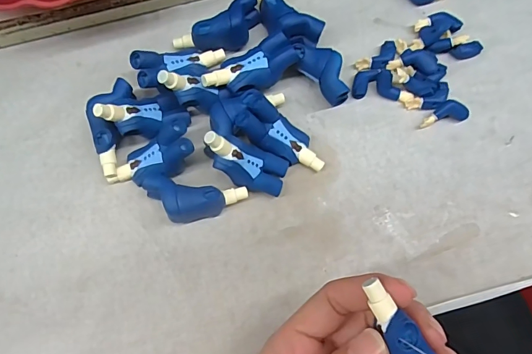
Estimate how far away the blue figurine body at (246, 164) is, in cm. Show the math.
Edges: (203, 138), (284, 175)
Physical size ≈ 5.0 cm
Apparent size = sqrt((284 - 203)^2 + (175 - 138)^2) = 89 px
Focal length ≈ 400 px
Depth = focal length * physical size / apparent size = 400 * 5.0 / 89 = 22.5 cm
